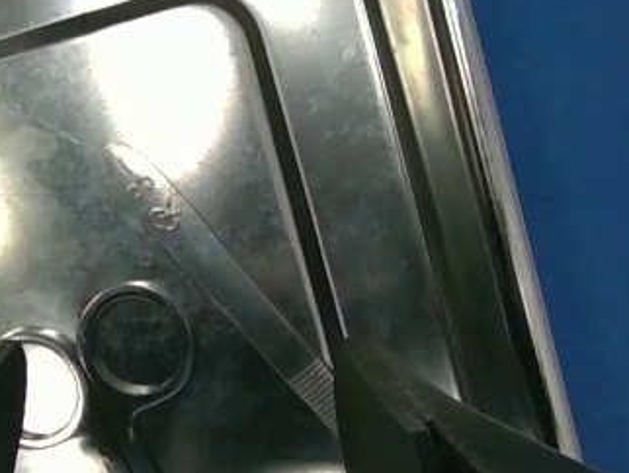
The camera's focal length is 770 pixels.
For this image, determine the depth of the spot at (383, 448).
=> 11.1 centimetres from the camera.
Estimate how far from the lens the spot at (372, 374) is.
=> The spot at (372, 374) sits about 12.3 centimetres away.
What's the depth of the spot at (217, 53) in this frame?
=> I'd say 17.4 centimetres.
